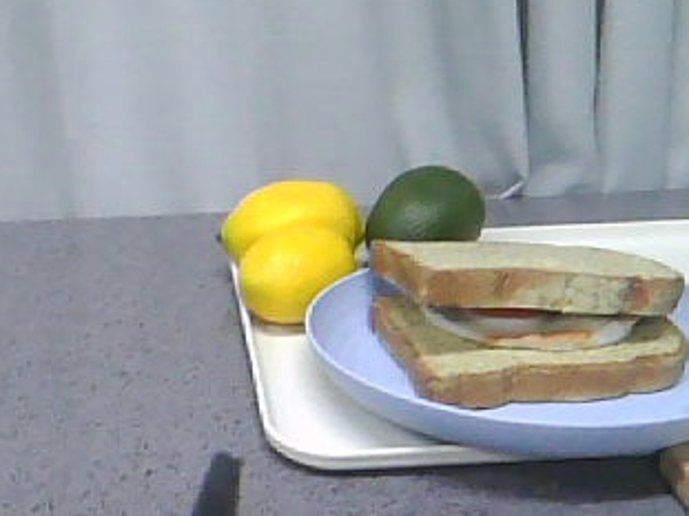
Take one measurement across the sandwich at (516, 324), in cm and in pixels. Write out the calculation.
Real span ≈ 15.3 cm
Edge pixels: (373, 324), (674, 324)
Apparent span = 674 - 373 = 301 px
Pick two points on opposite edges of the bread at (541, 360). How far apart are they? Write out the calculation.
Real span ≈ 14.1 cm
Edge pixels: (387, 347), (682, 372)
Apparent span = sqrt((682 - 387)^2 + (372 - 347)^2) = 296 px
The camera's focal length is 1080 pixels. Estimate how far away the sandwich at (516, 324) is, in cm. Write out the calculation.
Depth = focal length * real span / apparent span = 1080 * 15.3 / 301 = 54.9 cm
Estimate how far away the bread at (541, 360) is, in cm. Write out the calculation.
Depth = focal length * real span / apparent span = 1080 * 14.1 / 296 = 51.4 cm
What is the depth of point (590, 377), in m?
0.516
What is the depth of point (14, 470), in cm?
51.4
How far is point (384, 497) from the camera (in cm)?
48.8
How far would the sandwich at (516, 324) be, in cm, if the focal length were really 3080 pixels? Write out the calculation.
Depth = focal length * real span / apparent span = 3080 * 15.3 / 301 = 156.6 cm
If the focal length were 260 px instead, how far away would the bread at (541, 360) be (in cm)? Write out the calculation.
Depth = focal length * real span / apparent span = 260 * 14.1 / 296 = 12.4 cm
